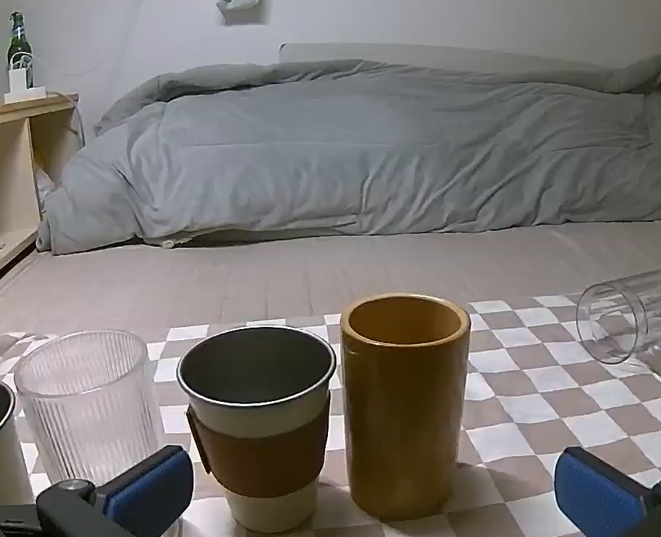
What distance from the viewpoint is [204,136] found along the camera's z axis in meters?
1.105

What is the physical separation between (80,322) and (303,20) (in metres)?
1.011

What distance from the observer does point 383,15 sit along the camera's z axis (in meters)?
1.384

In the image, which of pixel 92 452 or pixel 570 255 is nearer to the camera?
pixel 92 452

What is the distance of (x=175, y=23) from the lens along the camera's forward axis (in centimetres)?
131.9

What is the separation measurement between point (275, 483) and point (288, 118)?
1.001 metres

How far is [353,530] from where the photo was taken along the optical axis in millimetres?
292

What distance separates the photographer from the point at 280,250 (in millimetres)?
1047

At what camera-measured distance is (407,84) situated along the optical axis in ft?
4.348

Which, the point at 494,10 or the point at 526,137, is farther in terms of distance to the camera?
the point at 494,10

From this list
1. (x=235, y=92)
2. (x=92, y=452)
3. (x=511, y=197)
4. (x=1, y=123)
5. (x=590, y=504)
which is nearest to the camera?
(x=590, y=504)

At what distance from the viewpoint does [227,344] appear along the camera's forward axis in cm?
31.1

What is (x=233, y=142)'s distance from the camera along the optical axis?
1.102m

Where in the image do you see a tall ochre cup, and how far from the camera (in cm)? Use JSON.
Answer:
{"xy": [405, 405], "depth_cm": 27.5}

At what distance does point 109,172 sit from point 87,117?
45.5 centimetres

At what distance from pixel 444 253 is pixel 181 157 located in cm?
55.3

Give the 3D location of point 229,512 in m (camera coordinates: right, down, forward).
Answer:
(-0.064, 0.147, 0.307)

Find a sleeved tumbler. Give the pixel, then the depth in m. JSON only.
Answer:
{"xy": [258, 434], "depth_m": 0.257}

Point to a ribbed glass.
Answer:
(89, 405)

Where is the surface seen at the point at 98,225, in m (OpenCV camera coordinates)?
(-0.457, -0.092, 1.016)
